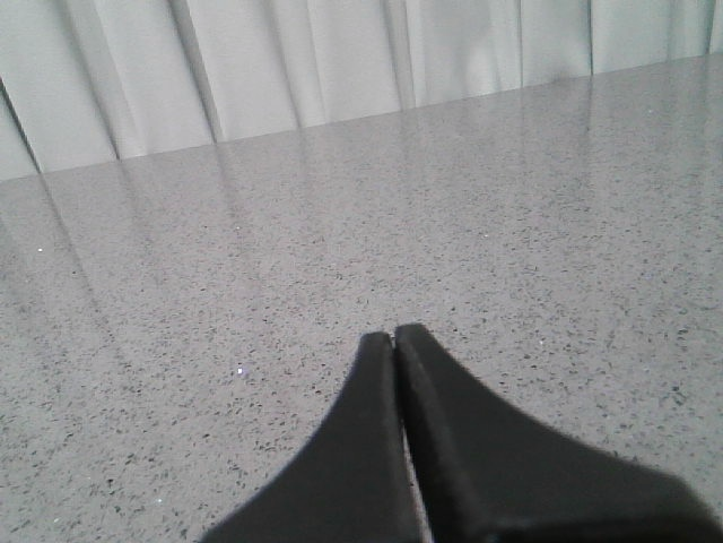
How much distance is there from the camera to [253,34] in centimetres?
67.3

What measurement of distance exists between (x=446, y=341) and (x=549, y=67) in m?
0.555

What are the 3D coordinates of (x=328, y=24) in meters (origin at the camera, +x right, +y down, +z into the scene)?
(-0.024, -0.266, 0.669)

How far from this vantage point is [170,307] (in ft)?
1.153

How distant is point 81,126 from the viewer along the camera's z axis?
707 millimetres

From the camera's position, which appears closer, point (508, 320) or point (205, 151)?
point (508, 320)

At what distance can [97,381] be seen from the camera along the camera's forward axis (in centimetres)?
29.0

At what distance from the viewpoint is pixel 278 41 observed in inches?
27.06

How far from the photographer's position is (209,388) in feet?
0.889

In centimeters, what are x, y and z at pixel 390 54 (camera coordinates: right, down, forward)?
(5.2, -24.0, 69.8)

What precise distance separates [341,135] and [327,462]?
24.04 inches

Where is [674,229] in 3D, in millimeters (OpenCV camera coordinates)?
(196, -11, 337)

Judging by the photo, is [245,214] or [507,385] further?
[245,214]

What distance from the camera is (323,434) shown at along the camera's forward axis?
0.075m

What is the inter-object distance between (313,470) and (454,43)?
70.4 centimetres

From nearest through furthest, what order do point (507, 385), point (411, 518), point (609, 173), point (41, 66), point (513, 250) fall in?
point (411, 518) < point (507, 385) < point (513, 250) < point (609, 173) < point (41, 66)

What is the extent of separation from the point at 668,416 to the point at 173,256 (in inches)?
13.18

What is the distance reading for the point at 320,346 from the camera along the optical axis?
11.31 inches

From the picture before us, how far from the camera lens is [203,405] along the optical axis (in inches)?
10.24

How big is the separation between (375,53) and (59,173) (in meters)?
0.422

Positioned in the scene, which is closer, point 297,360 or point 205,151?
point 297,360

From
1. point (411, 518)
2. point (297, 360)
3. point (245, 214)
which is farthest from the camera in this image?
point (245, 214)

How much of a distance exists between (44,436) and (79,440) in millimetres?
21
